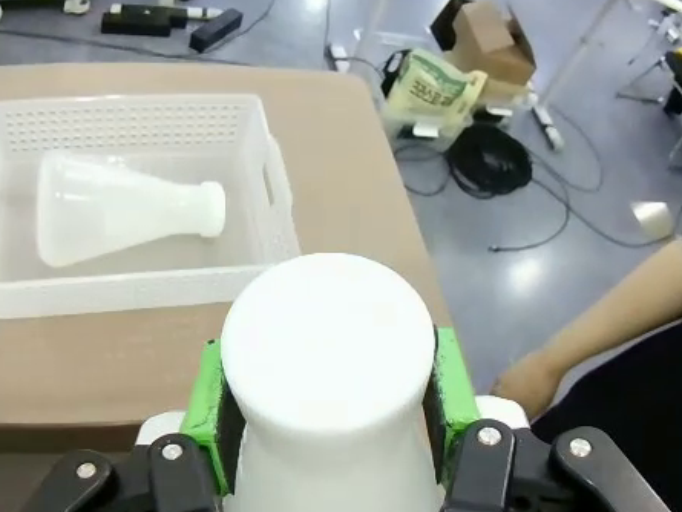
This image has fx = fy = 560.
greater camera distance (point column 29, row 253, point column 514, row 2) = point column 514, row 2
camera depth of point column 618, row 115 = 2.67 m
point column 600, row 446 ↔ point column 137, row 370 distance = 0.42 m
